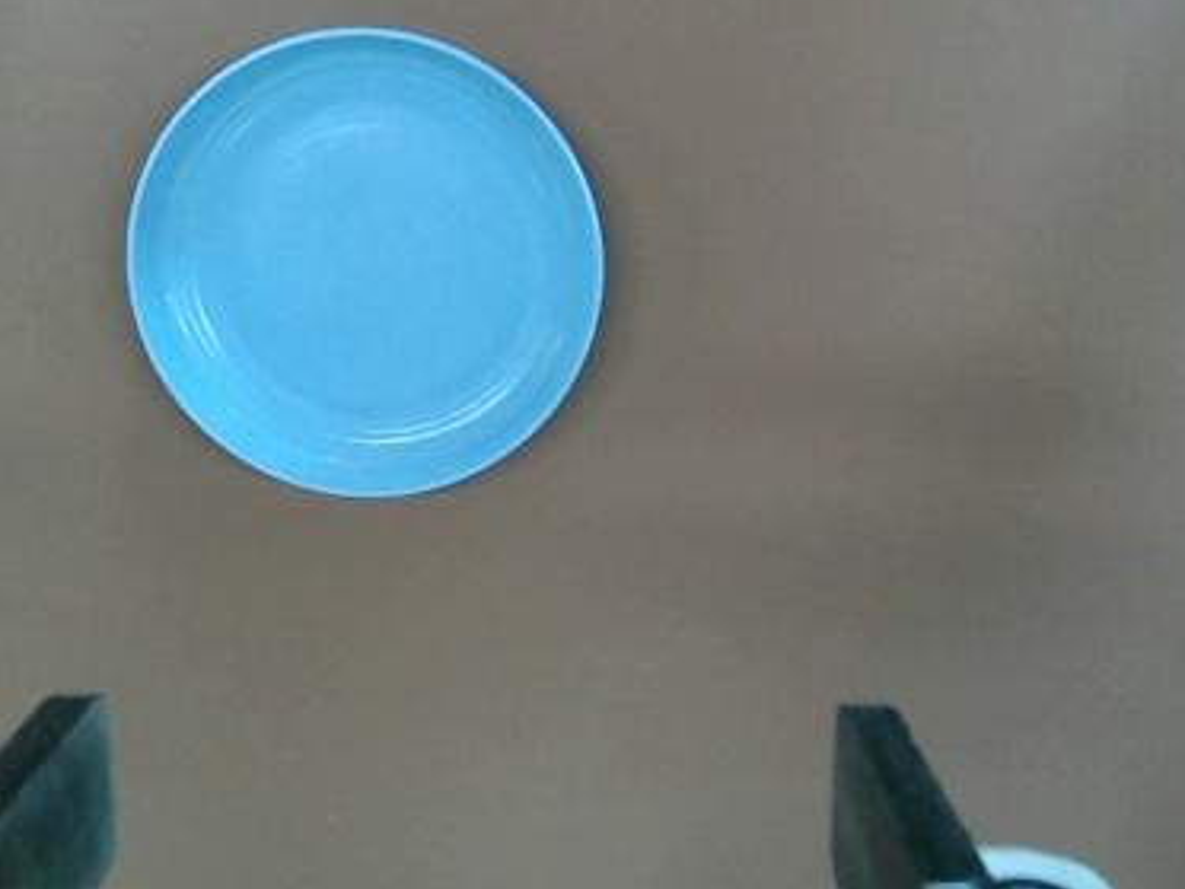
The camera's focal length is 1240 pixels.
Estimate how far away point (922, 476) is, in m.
0.561
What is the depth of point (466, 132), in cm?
52.7
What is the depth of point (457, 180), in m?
0.531
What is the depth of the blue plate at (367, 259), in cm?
52.6
